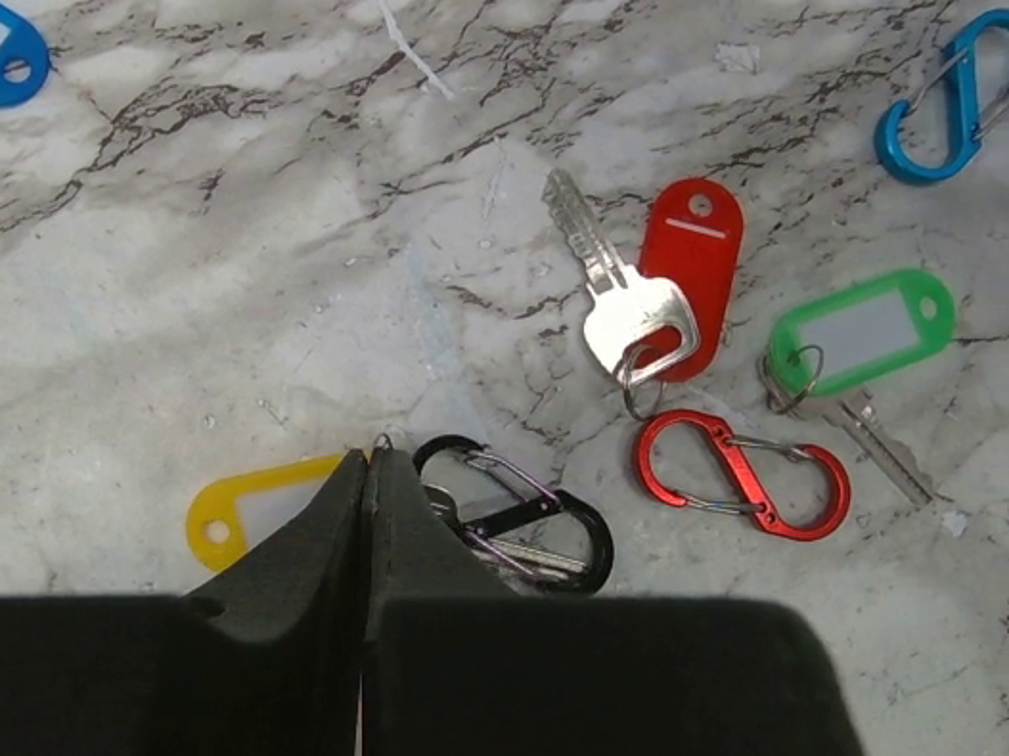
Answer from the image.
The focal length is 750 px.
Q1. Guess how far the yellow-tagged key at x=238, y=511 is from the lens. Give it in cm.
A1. 16.5 cm

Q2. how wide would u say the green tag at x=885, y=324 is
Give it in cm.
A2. 2.2 cm

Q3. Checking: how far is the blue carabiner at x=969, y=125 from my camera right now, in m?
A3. 0.180 m

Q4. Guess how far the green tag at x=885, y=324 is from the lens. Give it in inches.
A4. 7.0 in

